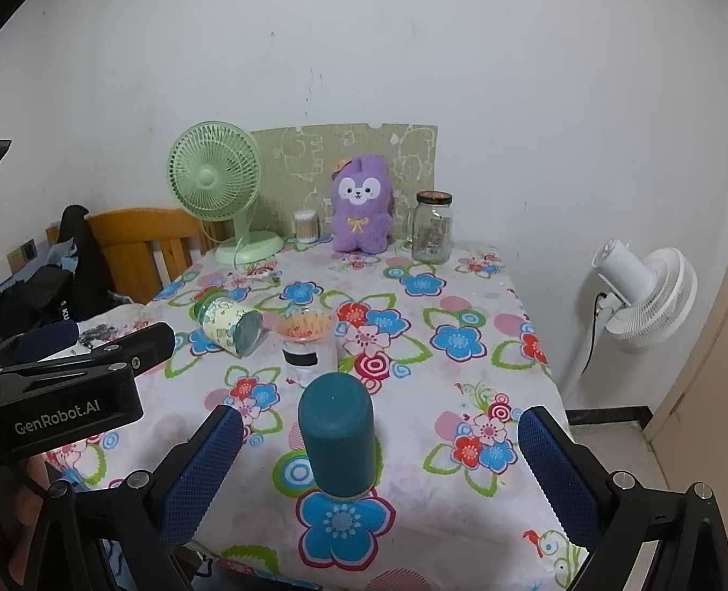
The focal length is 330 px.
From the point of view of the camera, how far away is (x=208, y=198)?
598 mm

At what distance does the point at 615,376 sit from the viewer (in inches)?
36.40

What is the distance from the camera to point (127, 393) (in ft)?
0.30

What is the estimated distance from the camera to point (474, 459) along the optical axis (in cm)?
28.2

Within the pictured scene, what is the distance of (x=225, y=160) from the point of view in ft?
1.84

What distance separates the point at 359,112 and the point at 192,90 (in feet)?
1.53

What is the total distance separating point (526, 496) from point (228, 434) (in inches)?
10.92

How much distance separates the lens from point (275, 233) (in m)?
0.81

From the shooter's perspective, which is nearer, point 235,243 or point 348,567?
point 348,567

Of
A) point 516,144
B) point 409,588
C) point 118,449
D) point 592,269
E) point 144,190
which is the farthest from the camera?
point 144,190

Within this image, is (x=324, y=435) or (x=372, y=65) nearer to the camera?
(x=324, y=435)

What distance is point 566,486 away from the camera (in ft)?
0.21

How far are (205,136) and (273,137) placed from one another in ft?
0.72

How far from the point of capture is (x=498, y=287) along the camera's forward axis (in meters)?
0.59

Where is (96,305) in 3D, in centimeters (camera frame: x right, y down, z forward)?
(-93.3, 1.8, 87.4)

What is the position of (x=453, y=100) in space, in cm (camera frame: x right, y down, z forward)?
(19.4, -44.0, 63.1)

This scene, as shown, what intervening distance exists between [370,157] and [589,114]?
0.55 m

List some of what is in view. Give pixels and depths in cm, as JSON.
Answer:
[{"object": "white floor fan", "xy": [646, 297], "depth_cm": 54.4}, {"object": "cup", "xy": [337, 432], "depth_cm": 20.2}]
